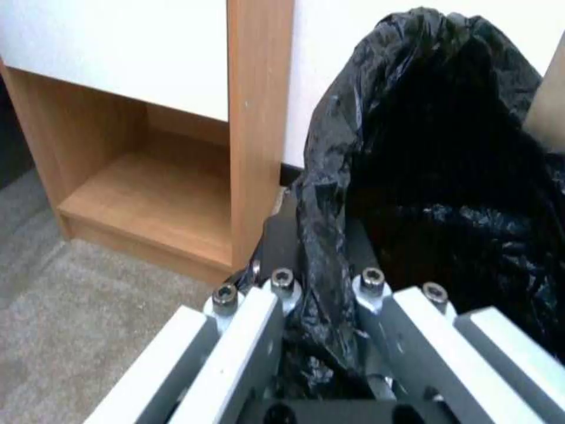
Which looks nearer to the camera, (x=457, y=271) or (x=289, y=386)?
(x=289, y=386)

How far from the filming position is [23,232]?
595 millimetres

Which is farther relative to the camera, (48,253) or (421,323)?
(48,253)

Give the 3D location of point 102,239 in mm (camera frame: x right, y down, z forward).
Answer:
(-370, 43, 585)

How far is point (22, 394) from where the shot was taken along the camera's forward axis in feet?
1.340

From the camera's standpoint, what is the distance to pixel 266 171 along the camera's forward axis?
59.0 cm

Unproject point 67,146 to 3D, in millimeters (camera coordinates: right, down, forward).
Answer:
(-420, -96, 555)

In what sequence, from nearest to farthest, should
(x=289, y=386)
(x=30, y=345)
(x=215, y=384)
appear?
(x=215, y=384) < (x=289, y=386) < (x=30, y=345)

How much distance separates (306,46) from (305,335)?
616 millimetres

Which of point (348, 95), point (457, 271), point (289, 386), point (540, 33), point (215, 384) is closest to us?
point (215, 384)

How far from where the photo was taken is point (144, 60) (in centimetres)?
36.4

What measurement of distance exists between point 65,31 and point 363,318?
46.6cm

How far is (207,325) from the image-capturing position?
3.54 inches

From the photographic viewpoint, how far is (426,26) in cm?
13.8

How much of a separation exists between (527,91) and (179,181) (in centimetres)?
61.0

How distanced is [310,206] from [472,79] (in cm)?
11.8

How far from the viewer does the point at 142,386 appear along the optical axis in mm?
69

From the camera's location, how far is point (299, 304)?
0.099 meters

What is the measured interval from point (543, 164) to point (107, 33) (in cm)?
44.5

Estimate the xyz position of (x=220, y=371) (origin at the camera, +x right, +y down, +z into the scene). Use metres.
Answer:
(-0.015, 0.030, 0.071)

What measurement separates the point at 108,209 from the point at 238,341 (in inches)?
23.40

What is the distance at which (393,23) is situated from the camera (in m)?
0.135

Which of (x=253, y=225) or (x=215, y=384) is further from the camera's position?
(x=253, y=225)
